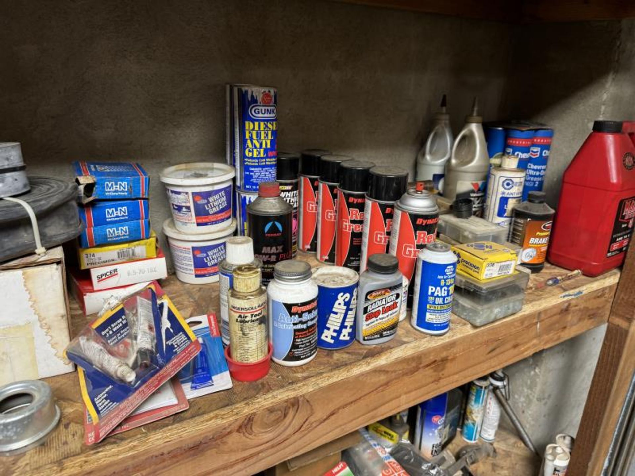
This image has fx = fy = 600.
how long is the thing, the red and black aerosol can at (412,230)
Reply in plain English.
The physical length of the red and black aerosol can at (412,230) comes to roughly 183 millimeters.
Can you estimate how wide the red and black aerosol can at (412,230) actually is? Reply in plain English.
Width-wise, the red and black aerosol can at (412,230) comes in at 64 millimeters.
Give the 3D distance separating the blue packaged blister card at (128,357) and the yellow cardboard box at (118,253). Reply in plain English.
distance from the blue packaged blister card at (128,357) to the yellow cardboard box at (118,253) is roughly 224 millimeters
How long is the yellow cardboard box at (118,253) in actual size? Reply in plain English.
The longest measurement of the yellow cardboard box at (118,253) is around 118 millimeters.
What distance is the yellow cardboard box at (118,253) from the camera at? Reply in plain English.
The yellow cardboard box at (118,253) has a depth from the camera of 906 millimeters.
